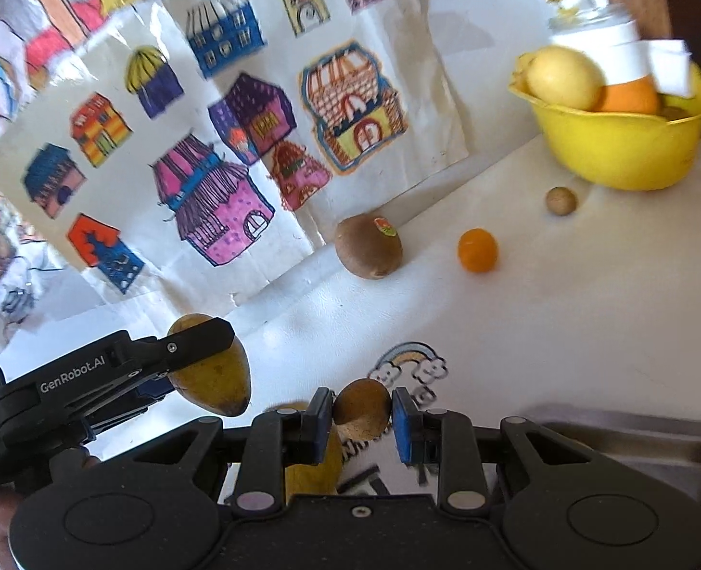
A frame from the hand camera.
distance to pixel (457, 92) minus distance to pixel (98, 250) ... 61 mm.
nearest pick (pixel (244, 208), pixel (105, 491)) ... Pixel (105, 491).
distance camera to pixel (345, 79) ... 264 mm.
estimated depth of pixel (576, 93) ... 197 mm.
